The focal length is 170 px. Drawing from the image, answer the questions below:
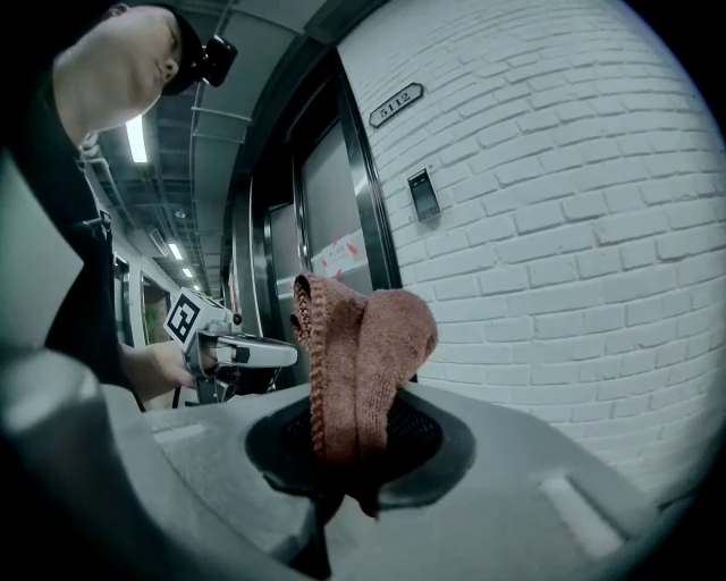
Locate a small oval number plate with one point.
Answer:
(395, 102)

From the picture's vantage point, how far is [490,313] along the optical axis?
15.06 inches

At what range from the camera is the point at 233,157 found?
155.8cm

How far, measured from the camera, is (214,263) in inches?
173.00

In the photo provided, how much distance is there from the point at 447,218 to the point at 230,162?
2.781m

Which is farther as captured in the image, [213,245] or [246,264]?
[213,245]

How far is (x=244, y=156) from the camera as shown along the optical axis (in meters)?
1.818

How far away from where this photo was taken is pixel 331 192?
1.093m

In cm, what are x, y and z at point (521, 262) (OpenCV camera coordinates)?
(37.7, -6.5, 32.3)

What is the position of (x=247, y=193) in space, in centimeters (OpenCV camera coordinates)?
(-185.6, -153.8, 222.0)

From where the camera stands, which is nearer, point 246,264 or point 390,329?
point 390,329

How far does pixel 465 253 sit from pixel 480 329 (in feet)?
0.684

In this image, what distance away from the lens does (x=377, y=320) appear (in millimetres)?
76

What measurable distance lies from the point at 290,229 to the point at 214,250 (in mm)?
4363

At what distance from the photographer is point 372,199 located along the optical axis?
56.4 cm

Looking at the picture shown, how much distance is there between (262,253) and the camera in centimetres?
210.2

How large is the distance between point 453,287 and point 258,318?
7.611ft

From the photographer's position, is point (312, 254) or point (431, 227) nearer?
point (431, 227)
